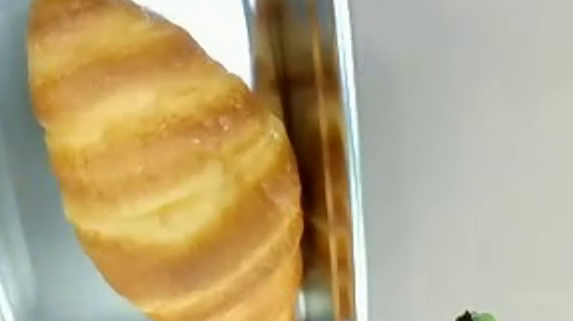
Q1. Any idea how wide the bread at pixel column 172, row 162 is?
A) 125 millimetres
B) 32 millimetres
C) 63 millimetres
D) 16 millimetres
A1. C)

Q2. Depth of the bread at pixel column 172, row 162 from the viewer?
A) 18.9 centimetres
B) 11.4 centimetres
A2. A)

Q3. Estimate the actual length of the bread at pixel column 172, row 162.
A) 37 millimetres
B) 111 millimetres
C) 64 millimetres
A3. B)

